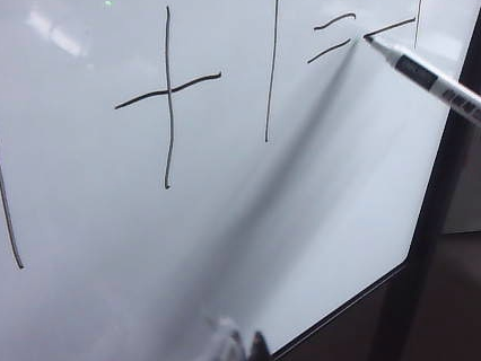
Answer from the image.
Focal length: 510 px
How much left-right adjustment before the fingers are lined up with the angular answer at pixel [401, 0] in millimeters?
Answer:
Right by 86 mm.
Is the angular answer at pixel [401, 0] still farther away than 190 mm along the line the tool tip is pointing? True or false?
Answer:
True.
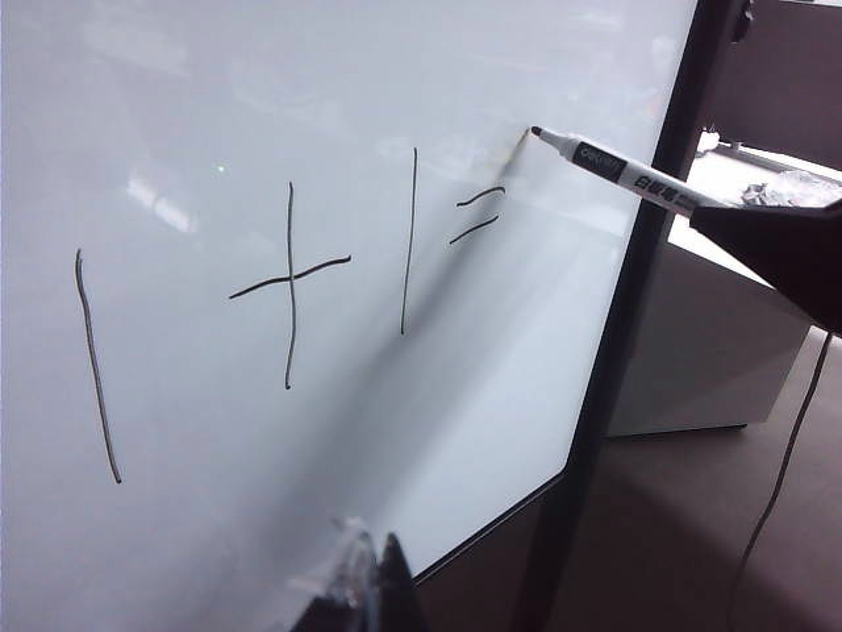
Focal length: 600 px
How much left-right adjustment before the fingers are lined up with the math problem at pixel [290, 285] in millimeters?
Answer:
Left by 59 mm.
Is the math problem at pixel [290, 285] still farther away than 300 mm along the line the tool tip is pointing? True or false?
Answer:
False.
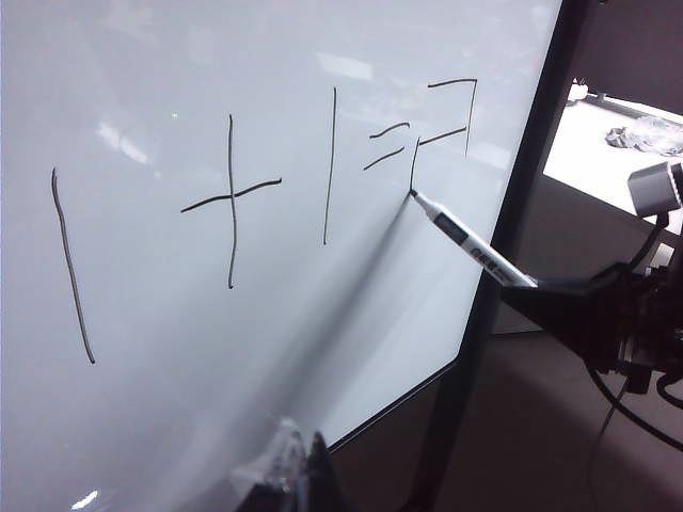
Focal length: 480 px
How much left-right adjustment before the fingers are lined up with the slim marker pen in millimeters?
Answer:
Right by 100 mm.
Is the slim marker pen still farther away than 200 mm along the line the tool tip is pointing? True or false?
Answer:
True.
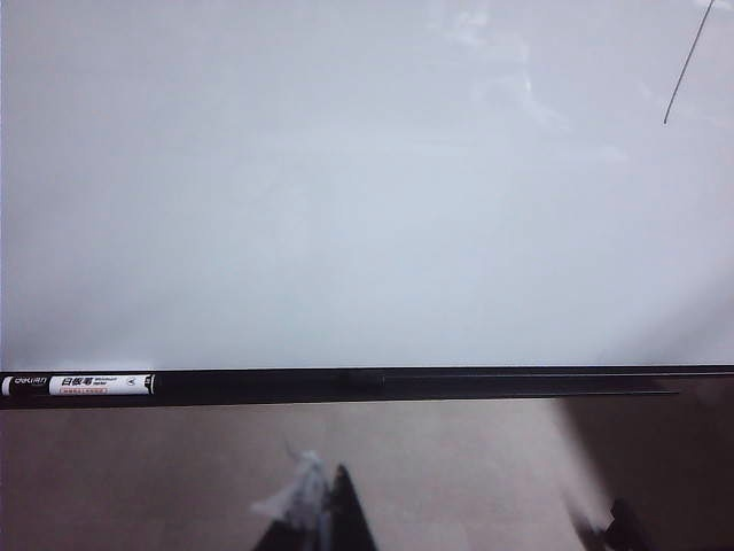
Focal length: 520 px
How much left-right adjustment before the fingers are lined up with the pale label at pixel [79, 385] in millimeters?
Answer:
Left by 222 mm.
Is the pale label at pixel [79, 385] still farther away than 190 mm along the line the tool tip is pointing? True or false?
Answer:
True.
